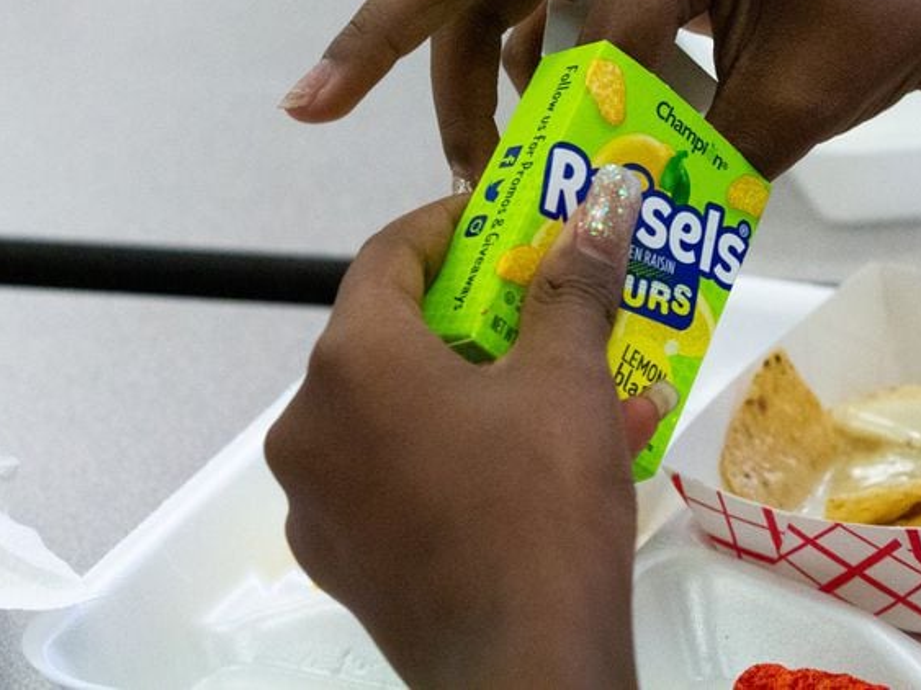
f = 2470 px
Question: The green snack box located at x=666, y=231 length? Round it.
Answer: about 9 cm

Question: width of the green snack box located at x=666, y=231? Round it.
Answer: about 6 cm

